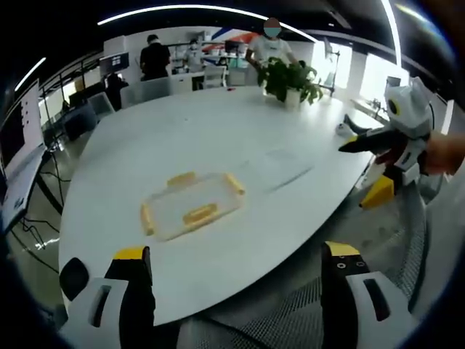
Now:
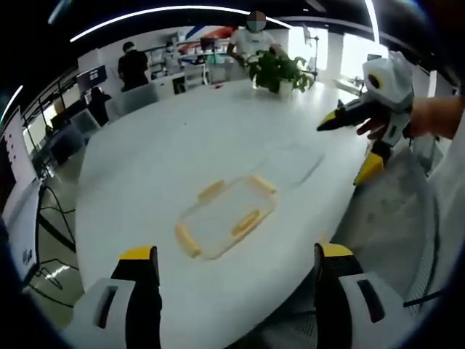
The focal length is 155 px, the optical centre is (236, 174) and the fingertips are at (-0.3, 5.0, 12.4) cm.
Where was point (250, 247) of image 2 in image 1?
[200, 238]
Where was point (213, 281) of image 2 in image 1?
[157, 260]
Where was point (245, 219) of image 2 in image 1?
[199, 209]
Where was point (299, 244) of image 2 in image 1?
[258, 248]
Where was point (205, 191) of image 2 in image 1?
[174, 179]
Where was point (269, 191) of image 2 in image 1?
[236, 191]
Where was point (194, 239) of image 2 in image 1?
[152, 219]
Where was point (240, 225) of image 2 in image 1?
[192, 214]
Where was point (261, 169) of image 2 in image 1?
[240, 169]
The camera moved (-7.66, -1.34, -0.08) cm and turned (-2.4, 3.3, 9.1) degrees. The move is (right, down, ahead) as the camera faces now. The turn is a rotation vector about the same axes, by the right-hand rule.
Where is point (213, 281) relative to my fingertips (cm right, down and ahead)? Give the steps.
Match in image 1: (157, 260)
Lens distortion: too large to triangulate
Depth: about 19.0 cm
Right of the camera: about -3.5 cm
Down from the camera: about 15.9 cm
From the fingertips = (right, down, depth) - fingertips = (-3.5, 15.9, 19.0) - (-0.3, 5.0, 12.4) = (-3.2, 10.9, 6.6) cm
If I closed now, would that point be between the fingertips? no
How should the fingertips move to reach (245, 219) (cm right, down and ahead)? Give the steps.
Match in image 1: (199, 209)
Lens distortion: small
Corrected for the turn = (199, 209) rotated by (2.4, -3.3, -9.1) degrees = (195, 209)
Disparity in x = 195 - 245 = -50 px
Pixels from centre = 195 - 236 = -41 px
Depth = (focal length * move right - pixels from centre * move ahead) / disparity = (155 * (-7.66) - (-41) * (-0.08)) / (-50) = (-1187.3 - 3.28) / (-50) = -1190.58 / (-50) = 23.8 cm
Right of the camera = (x - centre x) * depth / focal length = (245 - 236) * 23.8 / 155 = 1.4 cm
Down from the camera = (y - centre y) * depth / focal length = (219 - 174) * 23.8 / 155 = 6.9 cm
From the fingertips = (right, down, depth) - fingertips = (1.4, 6.9, 23.8) - (-0.3, 5.0, 12.4) = (1.7, 1.9, 11.4) cm
If I closed now, would that point be between the fingertips? no
